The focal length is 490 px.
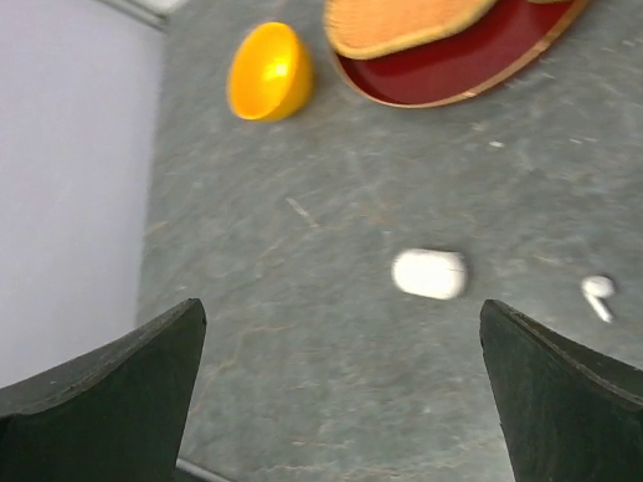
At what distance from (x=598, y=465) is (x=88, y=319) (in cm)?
85.7

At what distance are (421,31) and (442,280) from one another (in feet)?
0.742

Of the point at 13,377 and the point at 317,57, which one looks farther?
the point at 13,377

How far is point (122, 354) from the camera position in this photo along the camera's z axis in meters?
0.102

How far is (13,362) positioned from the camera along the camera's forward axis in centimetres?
73.4

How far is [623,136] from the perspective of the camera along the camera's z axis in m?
0.335

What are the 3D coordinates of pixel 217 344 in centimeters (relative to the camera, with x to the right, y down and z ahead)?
(-13.2, 13.3, 63.0)

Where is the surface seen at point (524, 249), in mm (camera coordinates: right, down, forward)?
(160, 6, 374)

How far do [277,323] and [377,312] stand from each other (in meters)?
0.143

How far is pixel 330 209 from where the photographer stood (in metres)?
0.524

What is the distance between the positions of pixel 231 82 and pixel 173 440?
52.0cm

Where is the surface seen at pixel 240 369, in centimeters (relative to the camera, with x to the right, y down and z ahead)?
(-9.8, 15.6, 59.2)

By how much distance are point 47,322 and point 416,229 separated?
2.040 feet

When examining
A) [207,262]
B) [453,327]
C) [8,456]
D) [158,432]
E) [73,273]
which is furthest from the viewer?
[73,273]

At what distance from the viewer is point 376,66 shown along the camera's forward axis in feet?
1.619

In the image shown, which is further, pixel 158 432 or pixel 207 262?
pixel 207 262

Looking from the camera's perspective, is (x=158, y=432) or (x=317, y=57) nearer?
(x=158, y=432)

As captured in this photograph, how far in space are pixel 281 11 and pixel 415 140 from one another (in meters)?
0.304

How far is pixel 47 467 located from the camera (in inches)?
2.89

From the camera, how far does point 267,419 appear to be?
0.547 metres

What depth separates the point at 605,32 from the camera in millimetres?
353

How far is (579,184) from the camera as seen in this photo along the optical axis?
13.84 inches

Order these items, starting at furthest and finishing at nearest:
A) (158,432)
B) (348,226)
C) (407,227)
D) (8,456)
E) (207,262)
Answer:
(207,262) > (348,226) > (407,227) > (158,432) > (8,456)
